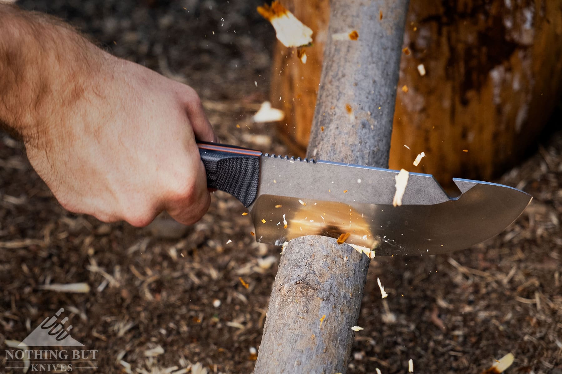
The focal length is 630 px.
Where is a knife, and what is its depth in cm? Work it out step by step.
Pixel: (359, 202)
Edges: (208, 180), (514, 220)
Apparent size = √((514 - 208)² + (220 - 180)²) = 309 px
Actual size ≈ 17.7 cm
Distance from the camera = focal length · actual size / apparent size = 630 · 17.7 / 309 = 36.1 cm
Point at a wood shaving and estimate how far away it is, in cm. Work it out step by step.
Pixel: (67, 287)
Edges: (37, 287), (89, 288)
Apparent size = √((89 - 37)² + (288 - 287)²) = 52 px
Actual size ≈ 4.1 cm
Distance from the camera = focal length · actual size / apparent size = 630 · 4.1 / 52 = 49.7 cm
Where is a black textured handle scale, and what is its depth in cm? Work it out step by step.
Pixel: (231, 170)
Edges: (198, 142), (257, 192)
Apparent size = √((257 - 198)² + (192 - 142)²) = 77 px
Actual size ≈ 4.5 cm
Distance from the camera = focal length · actual size / apparent size = 630 · 4.5 / 77 = 36.8 cm
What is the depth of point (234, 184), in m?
0.364
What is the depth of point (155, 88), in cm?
36.7
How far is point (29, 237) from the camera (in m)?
0.537
